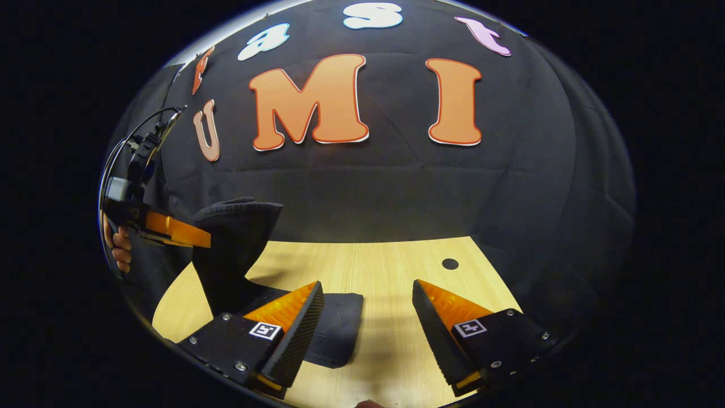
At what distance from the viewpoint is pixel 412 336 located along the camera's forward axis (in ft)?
0.905

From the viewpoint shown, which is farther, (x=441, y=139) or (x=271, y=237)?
(x=271, y=237)

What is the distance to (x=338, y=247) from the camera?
0.603 metres

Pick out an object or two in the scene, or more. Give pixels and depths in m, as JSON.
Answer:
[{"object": "jeans", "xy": [336, 323], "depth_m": 0.312}]

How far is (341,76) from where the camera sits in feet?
1.081

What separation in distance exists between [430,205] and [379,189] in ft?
0.558

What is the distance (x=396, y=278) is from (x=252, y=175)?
578 millimetres

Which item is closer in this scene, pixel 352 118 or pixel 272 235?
pixel 352 118

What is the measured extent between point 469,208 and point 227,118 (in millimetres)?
880

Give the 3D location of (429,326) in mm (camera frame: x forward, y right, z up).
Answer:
(91, 43, -88)

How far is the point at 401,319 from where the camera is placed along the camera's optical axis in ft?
1.066

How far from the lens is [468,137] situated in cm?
39.3

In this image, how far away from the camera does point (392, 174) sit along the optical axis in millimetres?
477

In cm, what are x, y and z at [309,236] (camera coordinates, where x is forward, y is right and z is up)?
(62.6, -19.4, -11.3)

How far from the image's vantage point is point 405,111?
0.378 metres

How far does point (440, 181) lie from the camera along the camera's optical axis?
48.0 cm

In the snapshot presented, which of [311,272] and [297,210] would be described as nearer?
[311,272]

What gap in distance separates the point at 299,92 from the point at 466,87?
0.430 meters
